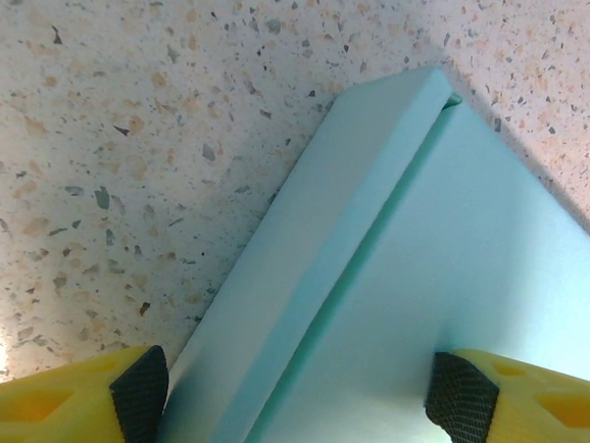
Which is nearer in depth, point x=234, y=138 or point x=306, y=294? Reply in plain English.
I'd say point x=306, y=294.
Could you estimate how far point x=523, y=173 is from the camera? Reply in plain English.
89 millimetres from the camera.
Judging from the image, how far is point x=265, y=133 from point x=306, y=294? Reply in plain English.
Around 46 millimetres.
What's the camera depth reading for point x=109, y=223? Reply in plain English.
Approximately 93 millimetres.
